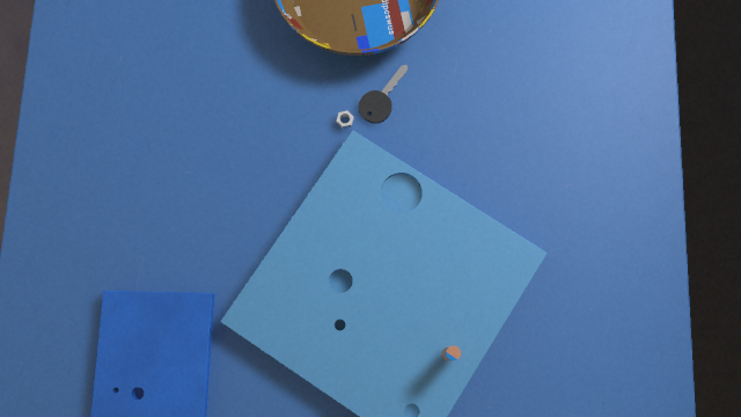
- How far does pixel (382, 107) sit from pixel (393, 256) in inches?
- 5in
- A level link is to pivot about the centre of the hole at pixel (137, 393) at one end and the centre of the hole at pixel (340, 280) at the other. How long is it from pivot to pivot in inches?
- 7in
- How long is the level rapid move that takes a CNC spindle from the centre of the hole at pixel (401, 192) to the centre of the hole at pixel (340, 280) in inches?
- 3in
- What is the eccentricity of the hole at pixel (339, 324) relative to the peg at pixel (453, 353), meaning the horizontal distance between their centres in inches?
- 3in
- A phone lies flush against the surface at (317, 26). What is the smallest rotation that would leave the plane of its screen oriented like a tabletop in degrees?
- 0 deg
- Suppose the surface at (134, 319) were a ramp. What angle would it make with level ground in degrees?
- 0 deg
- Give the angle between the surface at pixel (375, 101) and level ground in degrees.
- 0 deg
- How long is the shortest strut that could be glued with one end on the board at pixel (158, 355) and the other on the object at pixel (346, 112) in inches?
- 7in
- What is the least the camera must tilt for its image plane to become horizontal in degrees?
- 12 deg
